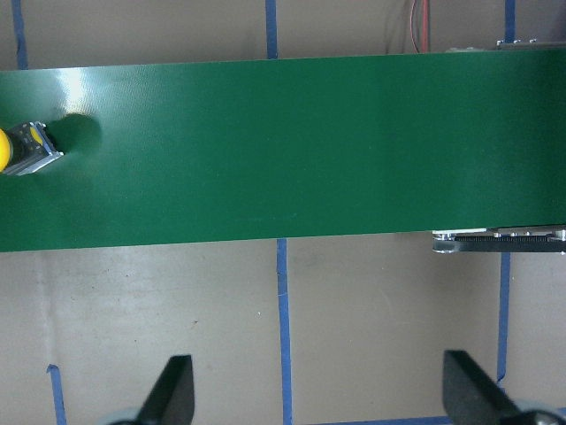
How much farther forward along the approach axis is the yellow cap at (4,142) than the fingertips? Answer in a sentence. In the pointing direction, the distance still to close between the jaws and the yellow cap at (4,142) is 5.5 inches.
Which vertical way does the arm shift, in its camera's picture, to aim straight at the yellow cap at (4,142)? Answer in a sentence. In the wrist camera image, pointing straight at the yellow cap at (4,142) requires the gripper to move up.
How much lateral travel brings the tool tip in line with the yellow cap at (4,142)? Answer in a sentence. The left/right gap between the gripper fingers and the yellow cap at (4,142) measures 8.3 inches left.
